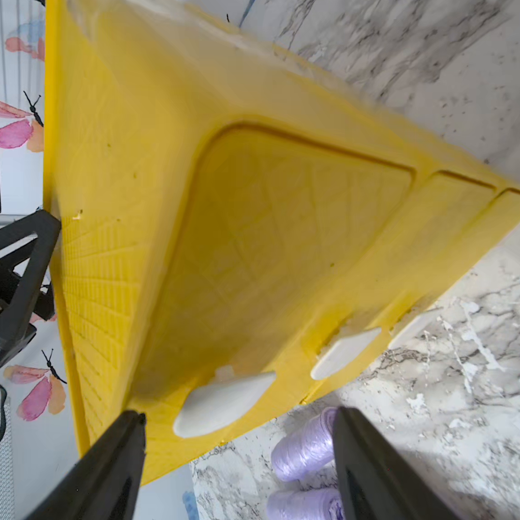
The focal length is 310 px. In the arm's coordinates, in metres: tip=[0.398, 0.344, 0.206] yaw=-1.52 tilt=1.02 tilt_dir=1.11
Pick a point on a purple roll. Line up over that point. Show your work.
Purple roll: at (302, 452)
Where the gripper would land: (471, 330)
Offset right in the image ≈ -0.122 m
Offset up in the image ≈ -0.134 m
Image right, in the arm's axes = (cos(yaw), sin(yaw)) = (cos(-1.52), sin(-1.52)) = (0.051, -0.999)
Image up, in the arm's axes = (-sin(yaw), cos(yaw)) = (0.999, 0.051)
Move = offset right × image right + offset up × image up = -0.122 × (0.051, -0.999) + (-0.134) × (0.999, 0.051) = (-0.140, 0.115) m
Target = tip + move = (0.398, 0.344) + (-0.140, 0.115) = (0.258, 0.459) m
Length of the move = √((-0.140)² + 0.115²) = 0.181 m
Already lined up (within 0.02 m)? 0.181 ≥ 0.02, so no
